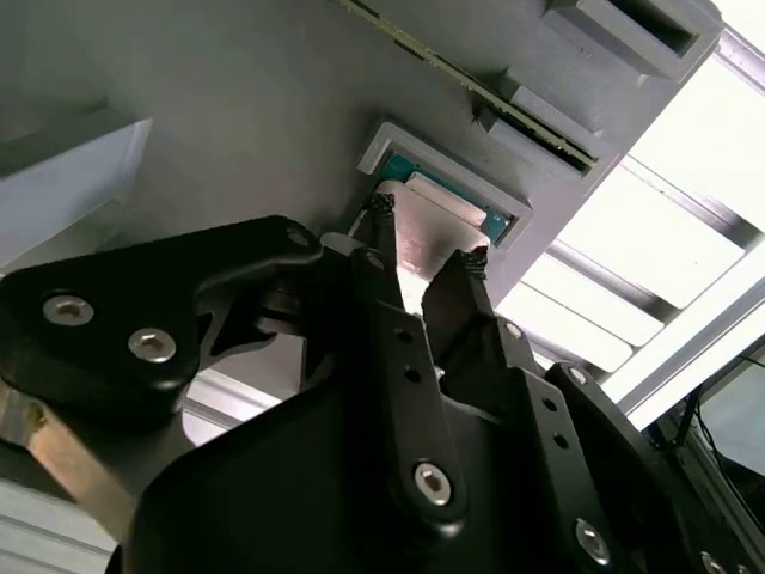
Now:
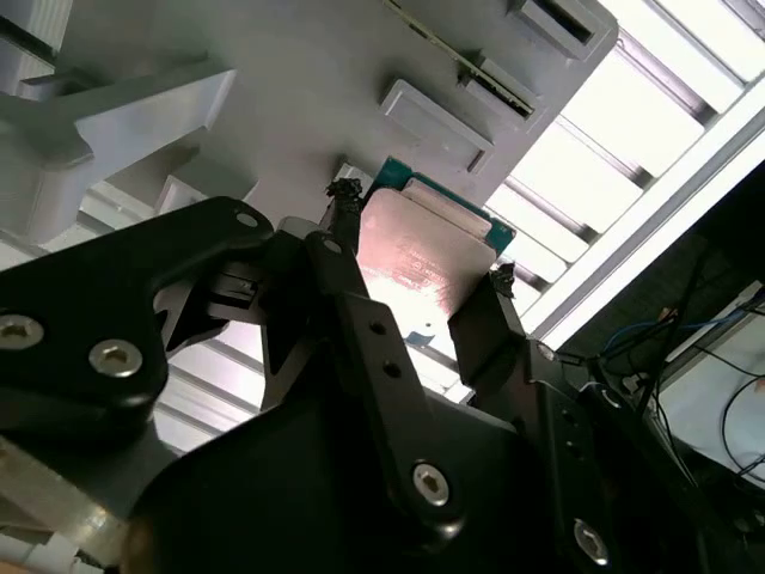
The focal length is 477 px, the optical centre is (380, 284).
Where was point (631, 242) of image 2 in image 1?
[725, 317]
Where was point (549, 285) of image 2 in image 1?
[608, 374]
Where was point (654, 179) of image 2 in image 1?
[760, 235]
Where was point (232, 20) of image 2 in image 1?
[134, 50]
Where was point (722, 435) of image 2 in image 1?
out of view
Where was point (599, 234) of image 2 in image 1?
[678, 310]
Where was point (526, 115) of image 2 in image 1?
[584, 169]
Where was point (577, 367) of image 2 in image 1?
hidden
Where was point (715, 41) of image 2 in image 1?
out of view
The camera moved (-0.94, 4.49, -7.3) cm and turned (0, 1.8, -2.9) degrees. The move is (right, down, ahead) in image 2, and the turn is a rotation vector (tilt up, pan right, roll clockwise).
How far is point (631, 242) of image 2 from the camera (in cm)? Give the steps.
Same point in image 1: (725, 317)
Lens distortion: small
With the camera's turn undone = (725, 317) rotated by (0, -1.8, 2.9) degrees = (701, 333)
Shift in y = 333 − 242 = 91 px
Pixels from centre = 333 − 284 = 49 px
Depth = (focal length × move down − pixels from centre × move ahead) / shift = (477 × 4.49 − 49 × (-7.3)) / 91 = (2141.73 − (-357.7)) / 91 = 2499.43 / 91 = 27.5 cm
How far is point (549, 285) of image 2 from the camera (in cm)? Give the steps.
Same point in image 1: (608, 374)
Lens distortion: small
With the camera's turn undone = (608, 374) rotated by (0, -1.8, 2.9) degrees = (585, 384)
Shift in y = 384 − 285 = 99 px
Pixels from centre = 384 − 284 = 100 px
Depth = (focal length × move down − pixels from centre × move ahead) / shift = (477 × 4.49 − 100 × (-7.3)) / 99 = (2141.73 − (-730)) / 99 = 2871.73 / 99 = 29.0 cm
